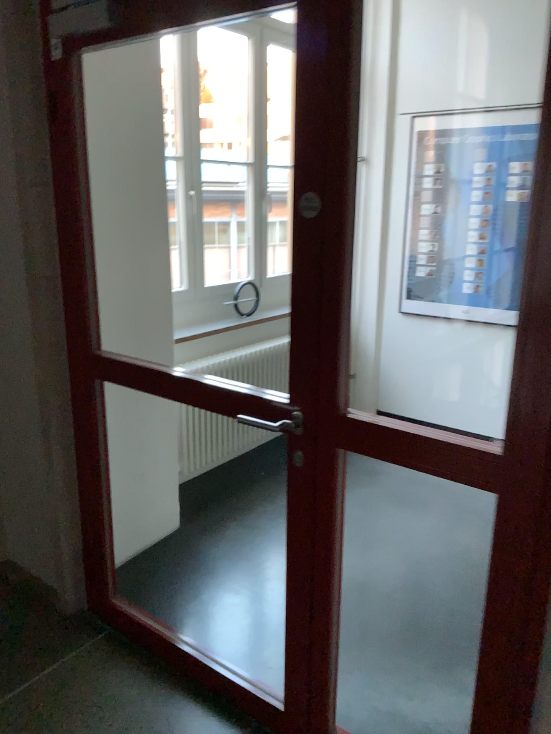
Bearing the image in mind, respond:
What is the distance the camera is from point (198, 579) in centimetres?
268

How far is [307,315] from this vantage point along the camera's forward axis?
1477 mm

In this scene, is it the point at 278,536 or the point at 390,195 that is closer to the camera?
the point at 278,536

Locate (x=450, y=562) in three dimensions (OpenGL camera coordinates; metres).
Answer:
(0.81, -0.93, -2.81)

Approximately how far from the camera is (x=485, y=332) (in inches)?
157

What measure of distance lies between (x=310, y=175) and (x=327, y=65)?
24cm

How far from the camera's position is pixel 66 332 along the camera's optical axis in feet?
7.10

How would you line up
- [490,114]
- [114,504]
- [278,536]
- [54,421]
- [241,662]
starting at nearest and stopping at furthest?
[241,662] < [54,421] < [114,504] < [278,536] < [490,114]

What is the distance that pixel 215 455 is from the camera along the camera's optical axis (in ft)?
11.7

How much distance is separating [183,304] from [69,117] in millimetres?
1651

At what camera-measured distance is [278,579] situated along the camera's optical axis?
2672 millimetres

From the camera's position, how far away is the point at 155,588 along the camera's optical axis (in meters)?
2.62

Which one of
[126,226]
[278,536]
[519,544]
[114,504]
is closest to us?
[519,544]

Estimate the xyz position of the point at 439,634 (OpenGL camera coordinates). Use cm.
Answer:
(63, -105, -235)

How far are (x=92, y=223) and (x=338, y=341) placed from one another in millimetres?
1241

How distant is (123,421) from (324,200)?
1591mm

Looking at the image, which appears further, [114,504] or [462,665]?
[114,504]

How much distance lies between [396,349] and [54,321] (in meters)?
2.77

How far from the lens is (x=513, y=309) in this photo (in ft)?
12.5

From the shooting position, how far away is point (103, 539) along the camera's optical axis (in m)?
2.31

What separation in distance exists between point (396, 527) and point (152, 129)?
220cm

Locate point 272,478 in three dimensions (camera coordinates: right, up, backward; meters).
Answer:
(-0.01, -0.72, -3.67)

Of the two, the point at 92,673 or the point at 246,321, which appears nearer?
the point at 92,673
